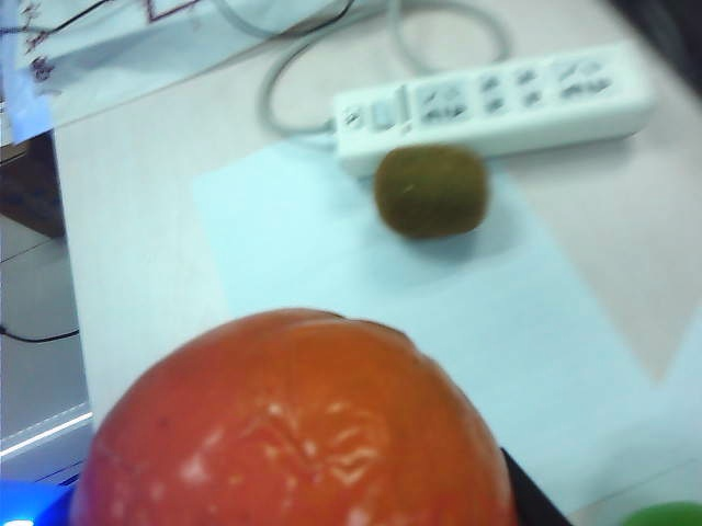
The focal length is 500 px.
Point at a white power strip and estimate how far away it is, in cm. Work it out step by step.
Position in the image: (581, 95)
Opposite edges: (336, 134), (649, 85)
Apparent size = √((649 − 336)² + (134 − 85)²) = 317 px
True size ≈ 19.5 cm
Distance from the camera = focal length × true size / apparent size = 500 × 19.5 / 317 = 30.8 cm
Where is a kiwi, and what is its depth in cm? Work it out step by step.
Position in the image: (430, 186)
Opposite edges: (375, 194), (487, 188)
Apparent size = √((487 − 375)² + (194 − 188)²) = 112 px
True size ≈ 6.6 cm
Distance from the camera = focal length × true size / apparent size = 500 × 6.6 / 112 = 29.5 cm
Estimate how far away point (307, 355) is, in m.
0.079
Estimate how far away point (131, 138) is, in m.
0.416
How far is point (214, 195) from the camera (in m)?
0.376
